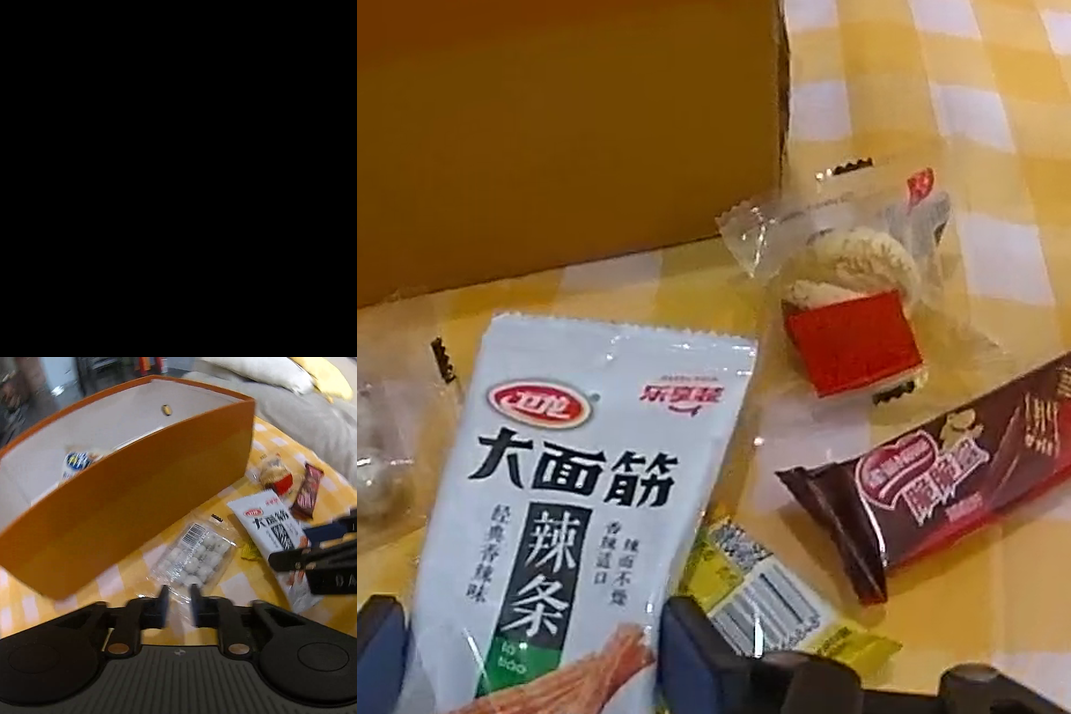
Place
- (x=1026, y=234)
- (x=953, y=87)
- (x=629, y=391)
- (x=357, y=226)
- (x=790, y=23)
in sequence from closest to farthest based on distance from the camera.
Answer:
(x=629, y=391), (x=357, y=226), (x=1026, y=234), (x=953, y=87), (x=790, y=23)

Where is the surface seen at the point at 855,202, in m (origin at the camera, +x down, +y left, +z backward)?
(-0.036, -0.034, -0.204)

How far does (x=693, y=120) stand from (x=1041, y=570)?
0.134 meters

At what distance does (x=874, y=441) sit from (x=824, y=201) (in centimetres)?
5.8

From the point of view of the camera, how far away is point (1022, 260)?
0.237 metres

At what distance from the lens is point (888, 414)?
0.205m

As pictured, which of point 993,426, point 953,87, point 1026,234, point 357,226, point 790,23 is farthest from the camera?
point 790,23

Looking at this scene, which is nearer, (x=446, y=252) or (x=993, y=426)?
(x=993, y=426)

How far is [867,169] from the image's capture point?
0.697 feet

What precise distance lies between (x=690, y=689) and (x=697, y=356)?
7.4 cm

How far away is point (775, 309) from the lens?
22.8cm

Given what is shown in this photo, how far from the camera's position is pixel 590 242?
0.234 meters

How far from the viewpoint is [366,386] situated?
20.1cm

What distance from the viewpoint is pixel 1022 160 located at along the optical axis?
10.28 inches

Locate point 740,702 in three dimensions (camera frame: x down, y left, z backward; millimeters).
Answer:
(41, -4, -98)

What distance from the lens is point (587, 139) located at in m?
0.207

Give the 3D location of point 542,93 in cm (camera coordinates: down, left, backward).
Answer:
(-6.2, 3.8, -19.3)

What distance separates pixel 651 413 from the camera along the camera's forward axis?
16.2 centimetres

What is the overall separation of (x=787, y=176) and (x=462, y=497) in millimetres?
149

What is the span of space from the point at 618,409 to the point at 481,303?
8.9 centimetres

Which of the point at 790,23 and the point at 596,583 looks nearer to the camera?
the point at 596,583

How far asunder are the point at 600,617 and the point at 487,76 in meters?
0.120

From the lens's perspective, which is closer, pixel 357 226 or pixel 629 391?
pixel 629 391
